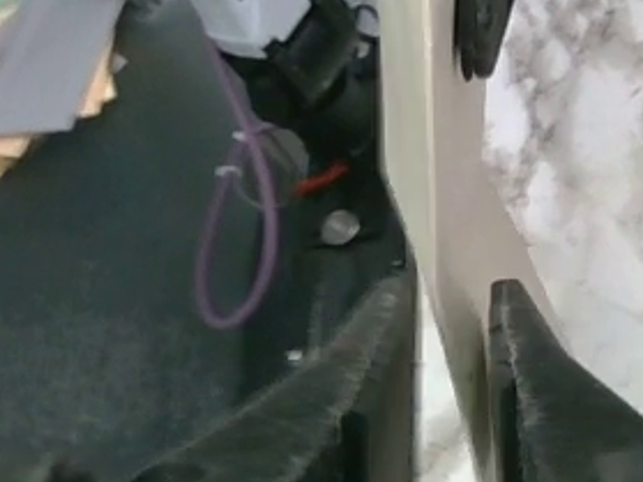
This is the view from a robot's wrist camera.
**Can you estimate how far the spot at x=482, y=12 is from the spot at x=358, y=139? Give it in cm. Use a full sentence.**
A straight line from the spot at x=358, y=139 to the spot at x=482, y=12 would be 55.9 cm long.

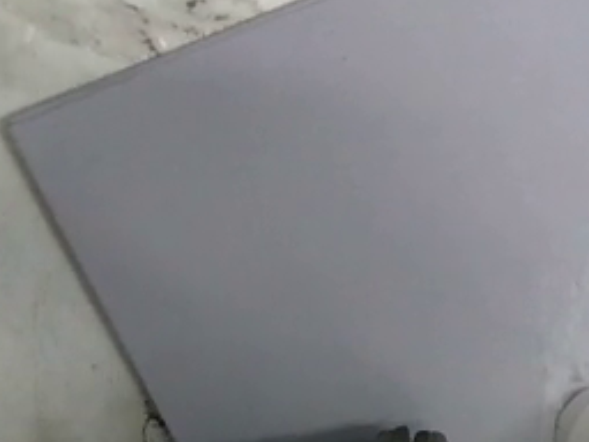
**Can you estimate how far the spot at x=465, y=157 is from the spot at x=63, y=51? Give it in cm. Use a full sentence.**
A straight line from the spot at x=63, y=51 to the spot at x=465, y=157 would be 6.4 cm long.

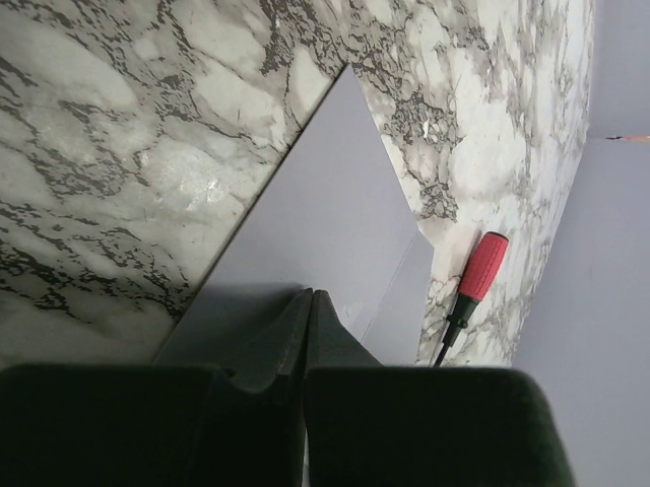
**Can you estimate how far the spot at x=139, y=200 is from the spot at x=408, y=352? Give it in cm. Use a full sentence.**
A straight line from the spot at x=408, y=352 to the spot at x=139, y=200 would be 21.2 cm long.

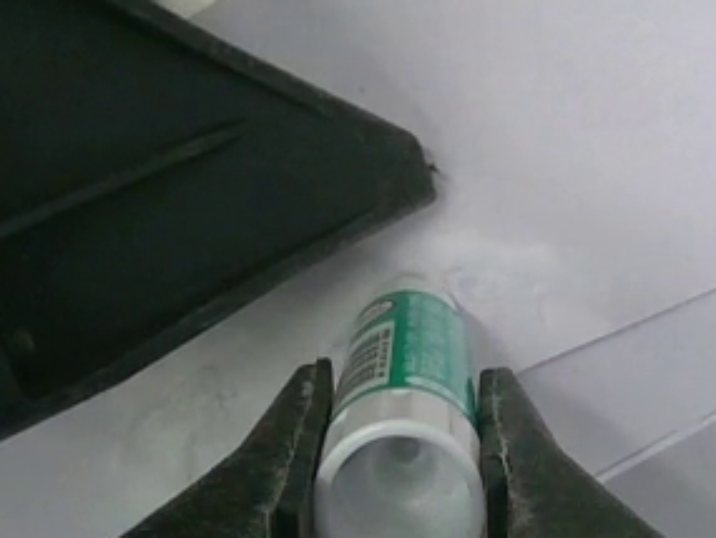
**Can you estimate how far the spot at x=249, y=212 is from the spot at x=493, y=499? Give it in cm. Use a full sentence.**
A straight line from the spot at x=493, y=499 to the spot at x=249, y=212 would be 6.6 cm long.

